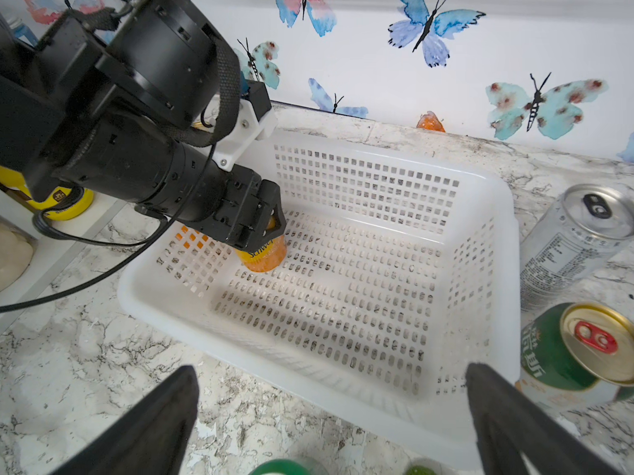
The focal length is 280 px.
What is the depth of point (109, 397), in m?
0.309
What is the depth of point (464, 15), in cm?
41.2
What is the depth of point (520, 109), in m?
0.458
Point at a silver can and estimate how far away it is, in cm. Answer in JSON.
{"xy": [592, 220], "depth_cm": 22.1}
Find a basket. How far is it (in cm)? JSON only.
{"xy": [388, 301], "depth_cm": 34.4}
